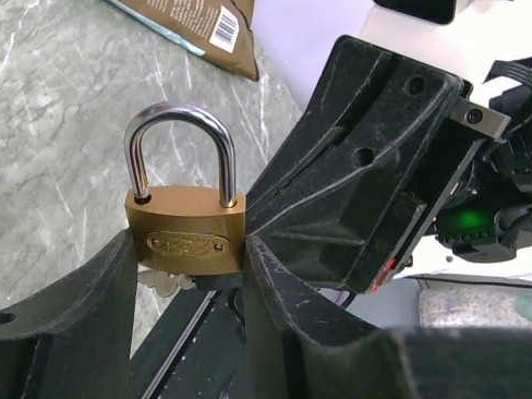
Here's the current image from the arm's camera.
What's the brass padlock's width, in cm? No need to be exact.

Approximately 3 cm

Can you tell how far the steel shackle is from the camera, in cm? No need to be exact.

Approximately 12 cm

